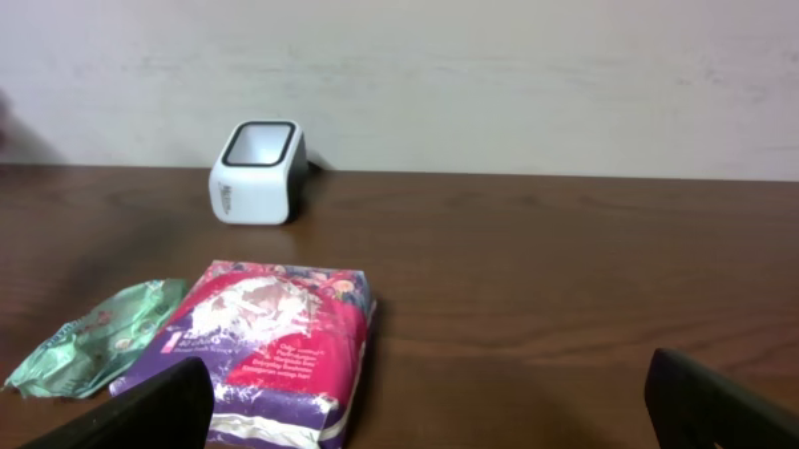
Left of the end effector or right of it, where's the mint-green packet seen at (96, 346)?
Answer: The answer is left.
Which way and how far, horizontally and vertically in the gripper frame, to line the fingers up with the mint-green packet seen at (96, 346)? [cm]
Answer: Shift 22.2cm left and 11.6cm down.
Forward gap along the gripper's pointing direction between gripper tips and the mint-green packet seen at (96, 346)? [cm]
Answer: About 16.0cm, forward only.
